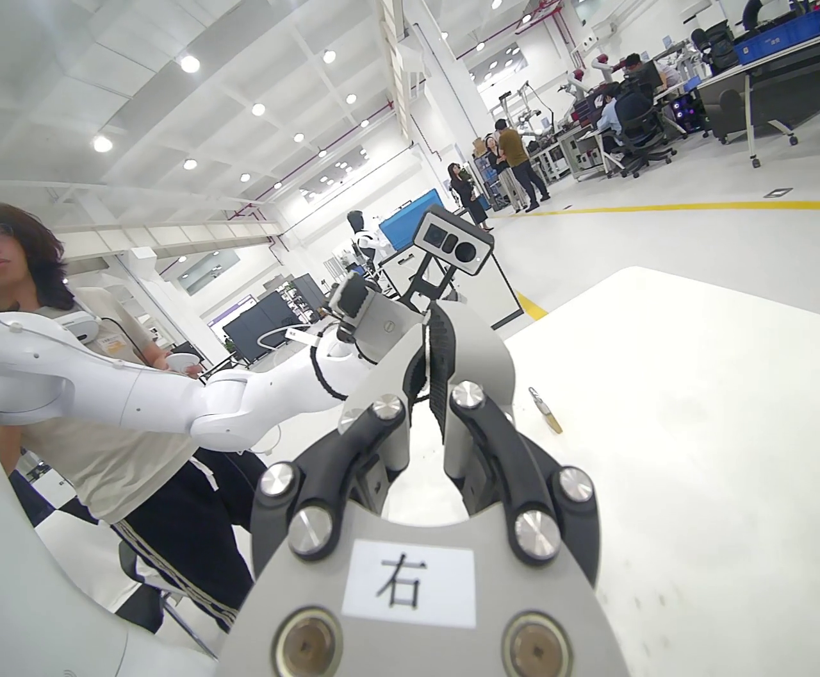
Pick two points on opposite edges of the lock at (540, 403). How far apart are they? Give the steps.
True size: about 6.9 cm
Edges: (530, 386), (559, 433)
Size in the image = sqrt((559 - 530)^2 + (433 - 386)^2) = 55 px
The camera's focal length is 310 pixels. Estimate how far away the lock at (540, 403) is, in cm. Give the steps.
Distance = focal length * true size / size in the image = 310 * 6.9 / 55 = 38.9 cm
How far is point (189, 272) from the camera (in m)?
6.27
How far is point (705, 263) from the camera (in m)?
1.55
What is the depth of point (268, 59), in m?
3.60
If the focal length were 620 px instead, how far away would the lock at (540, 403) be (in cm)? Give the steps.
Distance = focal length * true size / size in the image = 620 * 6.9 / 55 = 77.8 cm
